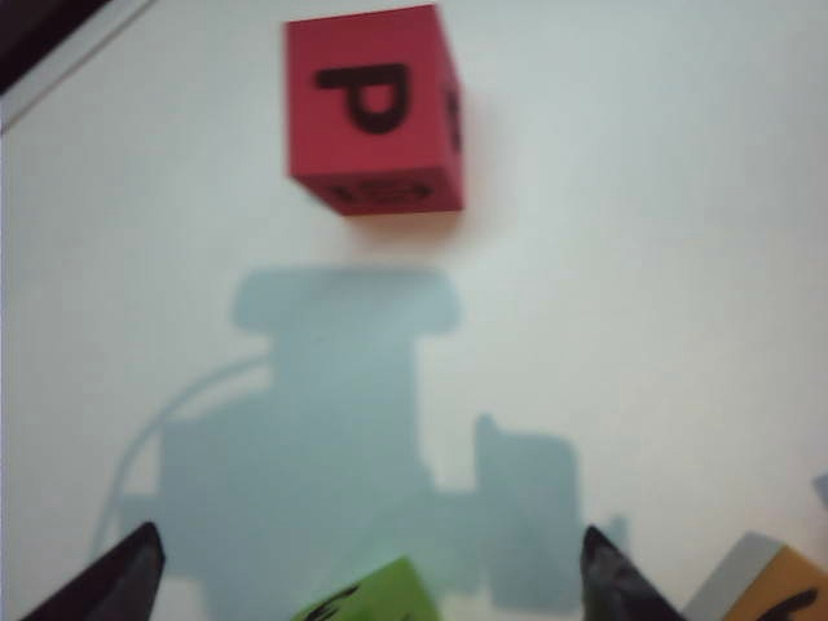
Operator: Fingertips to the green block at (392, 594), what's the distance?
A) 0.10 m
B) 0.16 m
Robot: A
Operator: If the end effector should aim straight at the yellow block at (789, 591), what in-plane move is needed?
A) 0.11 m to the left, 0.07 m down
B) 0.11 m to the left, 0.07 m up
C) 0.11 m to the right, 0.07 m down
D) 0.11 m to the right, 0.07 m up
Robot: C
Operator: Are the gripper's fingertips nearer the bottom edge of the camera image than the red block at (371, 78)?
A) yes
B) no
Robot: A
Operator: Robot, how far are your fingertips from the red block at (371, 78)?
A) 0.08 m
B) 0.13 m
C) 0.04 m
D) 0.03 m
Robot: B
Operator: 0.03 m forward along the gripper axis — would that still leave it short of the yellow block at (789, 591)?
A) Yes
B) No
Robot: A
